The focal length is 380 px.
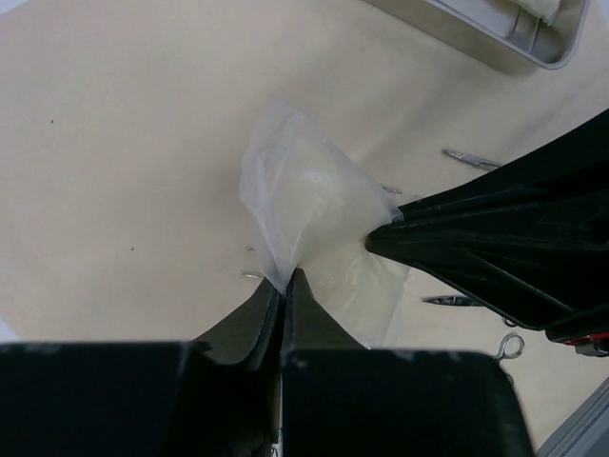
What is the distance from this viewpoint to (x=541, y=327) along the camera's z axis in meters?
0.147

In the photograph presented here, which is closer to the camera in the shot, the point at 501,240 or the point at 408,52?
the point at 501,240

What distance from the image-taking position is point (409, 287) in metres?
0.355

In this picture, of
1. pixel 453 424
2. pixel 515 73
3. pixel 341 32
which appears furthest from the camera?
pixel 515 73

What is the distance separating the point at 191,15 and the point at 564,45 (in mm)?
330

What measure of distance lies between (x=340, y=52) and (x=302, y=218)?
228mm

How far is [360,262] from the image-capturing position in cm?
16.5

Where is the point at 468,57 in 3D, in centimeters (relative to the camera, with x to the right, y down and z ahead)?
(15.6, -16.5, 34.9)

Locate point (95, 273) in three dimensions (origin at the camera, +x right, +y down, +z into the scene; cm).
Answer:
(-15.3, 3.0, 27.5)

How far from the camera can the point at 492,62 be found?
1.144 ft

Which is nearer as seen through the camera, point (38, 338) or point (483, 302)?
point (483, 302)

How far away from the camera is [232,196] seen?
298mm

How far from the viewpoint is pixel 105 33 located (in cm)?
26.0

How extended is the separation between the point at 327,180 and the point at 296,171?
13 millimetres

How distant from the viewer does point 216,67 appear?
0.934 feet

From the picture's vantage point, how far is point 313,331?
84mm

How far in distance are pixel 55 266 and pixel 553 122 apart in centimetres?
47.7
